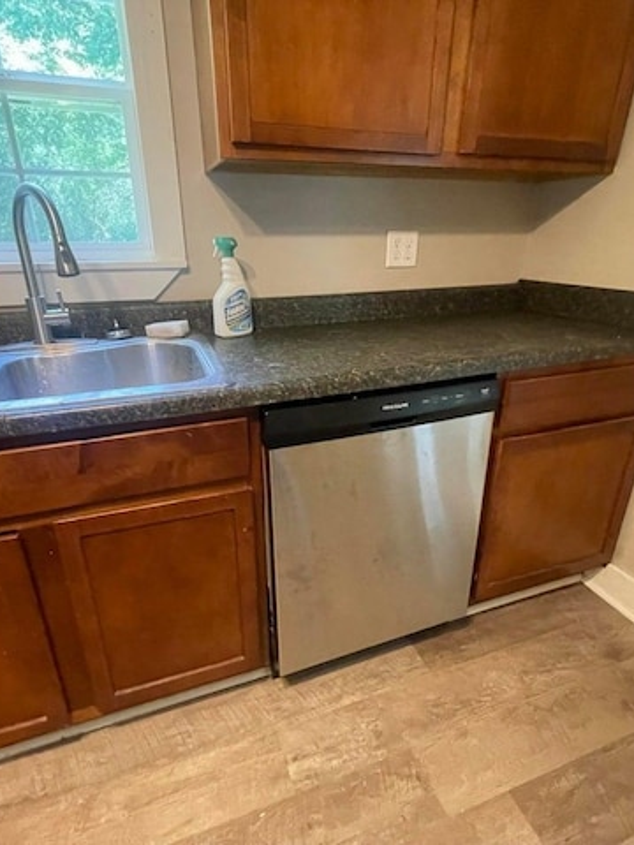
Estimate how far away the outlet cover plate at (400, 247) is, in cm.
164.1
